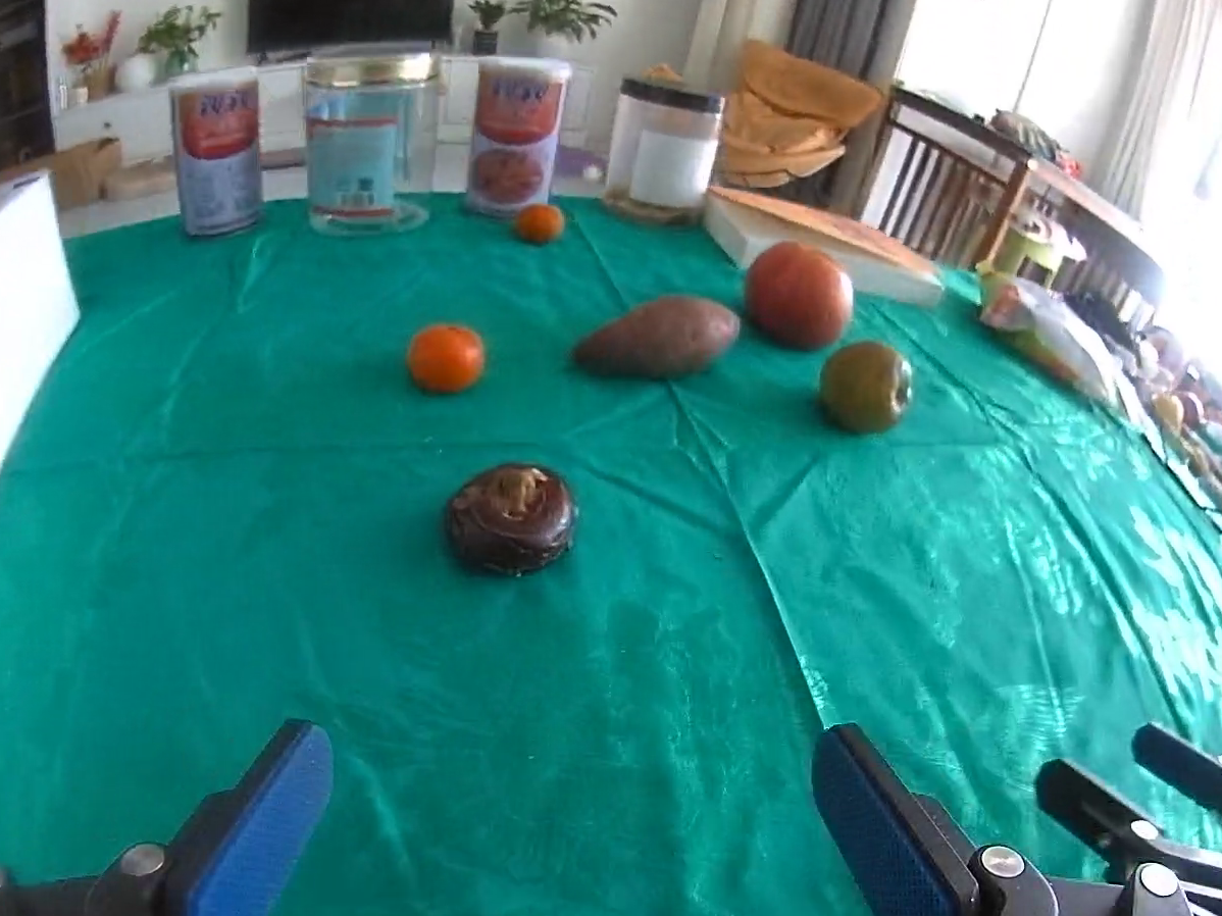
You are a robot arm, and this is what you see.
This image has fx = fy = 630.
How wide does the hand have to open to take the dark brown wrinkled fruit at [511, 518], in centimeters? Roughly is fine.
Maybe 4 centimeters.
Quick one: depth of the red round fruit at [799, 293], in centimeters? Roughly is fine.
That's 31 centimeters.
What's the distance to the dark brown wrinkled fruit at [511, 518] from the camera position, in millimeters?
Roughly 196 millimeters from the viewpoint.
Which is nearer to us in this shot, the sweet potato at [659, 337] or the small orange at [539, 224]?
Closer: the sweet potato
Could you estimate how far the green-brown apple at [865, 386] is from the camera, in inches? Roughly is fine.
The depth is 11 inches.
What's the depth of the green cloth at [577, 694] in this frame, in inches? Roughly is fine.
About 7 inches.
